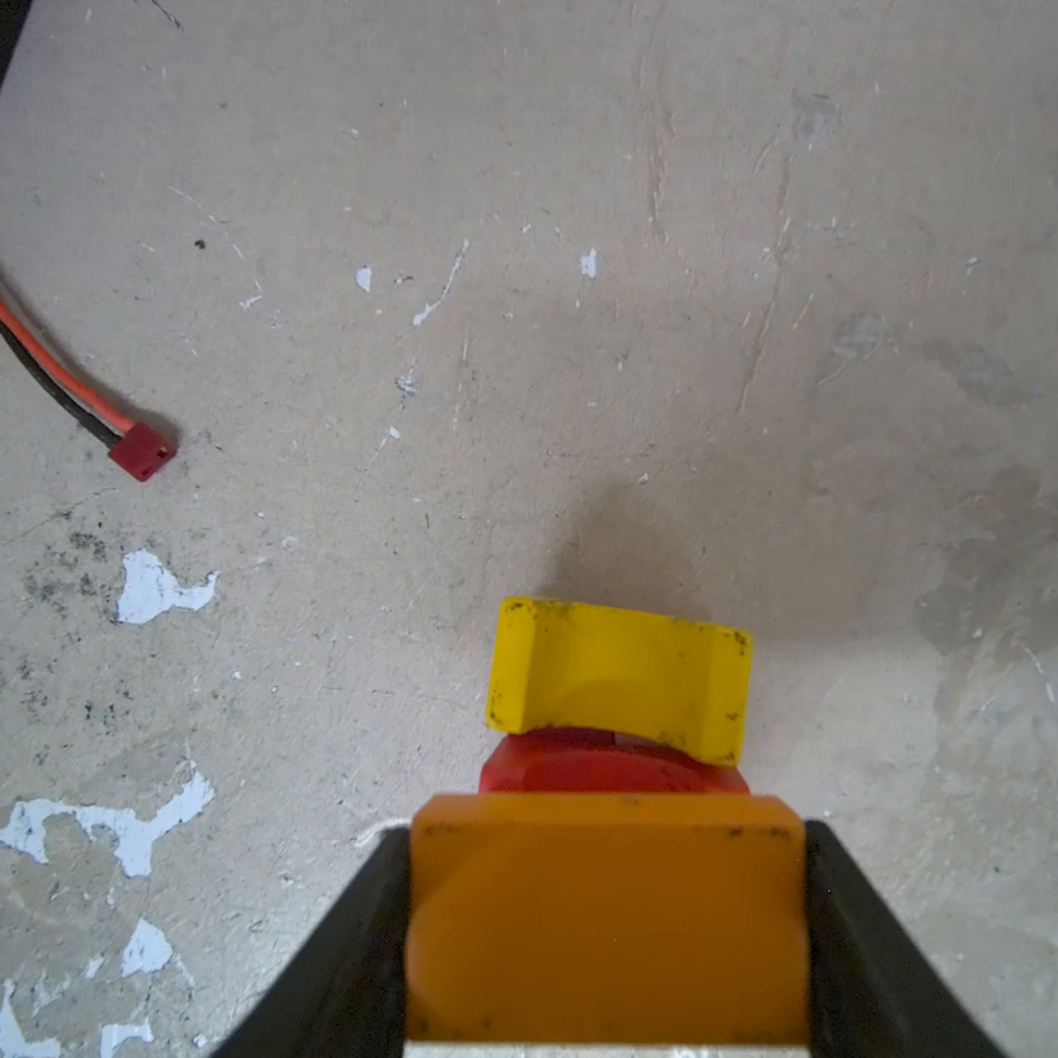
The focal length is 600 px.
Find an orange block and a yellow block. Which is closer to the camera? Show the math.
Orange block: pixel (606, 916), depth ~ 8.2 cm
Yellow block: pixel (588, 666), depth ~ 13.7 cm
Depths: 8.2 < 13.7
Closer to the camera: orange block
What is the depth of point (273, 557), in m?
0.182
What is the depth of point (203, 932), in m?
0.173
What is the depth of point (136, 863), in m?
0.175
